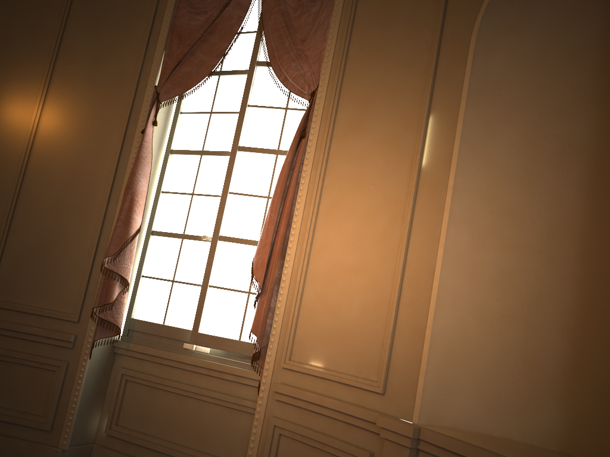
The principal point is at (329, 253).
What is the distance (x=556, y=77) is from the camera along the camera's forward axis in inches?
99.2

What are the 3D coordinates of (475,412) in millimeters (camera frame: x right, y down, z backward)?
(640, 700, -2320)

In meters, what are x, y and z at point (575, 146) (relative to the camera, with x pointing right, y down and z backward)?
(1.12, -0.49, -2.41)

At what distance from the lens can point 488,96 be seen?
98.9 inches

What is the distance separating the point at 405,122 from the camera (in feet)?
8.93

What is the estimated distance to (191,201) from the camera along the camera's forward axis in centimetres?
375

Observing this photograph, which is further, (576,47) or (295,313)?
(295,313)

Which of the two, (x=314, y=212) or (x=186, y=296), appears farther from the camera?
(x=186, y=296)

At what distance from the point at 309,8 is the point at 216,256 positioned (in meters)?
1.71

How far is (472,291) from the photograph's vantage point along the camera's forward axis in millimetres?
2390

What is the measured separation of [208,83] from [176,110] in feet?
1.05

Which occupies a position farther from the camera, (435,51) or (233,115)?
(233,115)

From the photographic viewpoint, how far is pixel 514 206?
245cm

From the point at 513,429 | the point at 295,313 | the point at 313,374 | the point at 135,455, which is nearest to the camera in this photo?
the point at 513,429

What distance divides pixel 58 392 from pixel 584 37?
3657mm

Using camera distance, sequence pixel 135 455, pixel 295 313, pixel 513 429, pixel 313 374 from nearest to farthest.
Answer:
pixel 513 429 < pixel 313 374 < pixel 295 313 < pixel 135 455

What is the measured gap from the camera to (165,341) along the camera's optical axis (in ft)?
11.7

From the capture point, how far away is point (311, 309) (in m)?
2.86

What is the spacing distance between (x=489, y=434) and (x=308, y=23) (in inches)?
105

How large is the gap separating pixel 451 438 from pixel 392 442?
12.2 inches

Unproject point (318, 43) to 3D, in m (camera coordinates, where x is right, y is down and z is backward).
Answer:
(-0.07, -1.31, -3.31)

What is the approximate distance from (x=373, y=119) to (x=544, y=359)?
4.93 ft

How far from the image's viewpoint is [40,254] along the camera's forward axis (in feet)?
11.9
